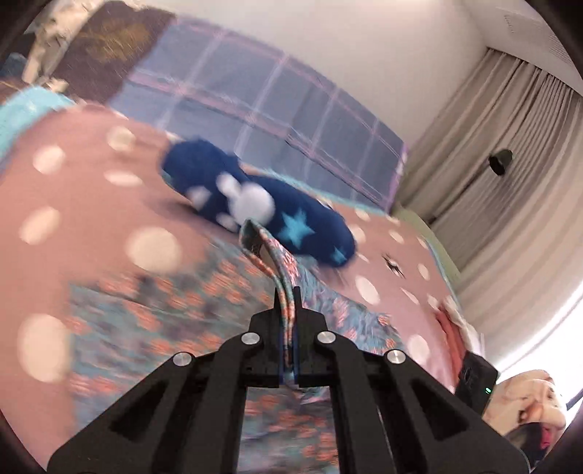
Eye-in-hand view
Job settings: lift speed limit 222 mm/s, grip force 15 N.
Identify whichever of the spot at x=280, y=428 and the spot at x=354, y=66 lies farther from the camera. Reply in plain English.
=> The spot at x=354, y=66 is more distant.
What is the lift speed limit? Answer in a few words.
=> 222 mm/s
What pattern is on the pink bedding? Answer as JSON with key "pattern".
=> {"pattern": "white polka dots"}
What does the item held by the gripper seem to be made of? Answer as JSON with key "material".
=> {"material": "fabric"}
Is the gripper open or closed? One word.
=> Closed
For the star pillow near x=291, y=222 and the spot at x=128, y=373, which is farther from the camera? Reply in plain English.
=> the star pillow near x=291, y=222
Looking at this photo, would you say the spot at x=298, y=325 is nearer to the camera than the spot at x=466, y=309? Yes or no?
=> yes
